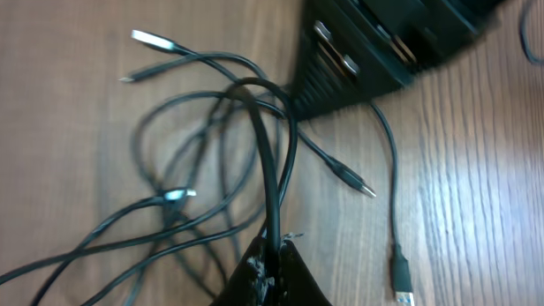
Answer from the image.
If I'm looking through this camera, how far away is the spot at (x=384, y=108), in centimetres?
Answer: 25.6 centimetres
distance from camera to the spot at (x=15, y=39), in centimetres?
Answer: 24.4 centimetres
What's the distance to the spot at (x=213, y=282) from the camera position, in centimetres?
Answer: 23.6 centimetres
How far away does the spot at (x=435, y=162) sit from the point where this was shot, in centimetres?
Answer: 25.4 centimetres
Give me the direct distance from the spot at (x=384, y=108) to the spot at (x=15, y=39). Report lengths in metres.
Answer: 0.323 metres
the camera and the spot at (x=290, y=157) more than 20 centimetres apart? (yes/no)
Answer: yes
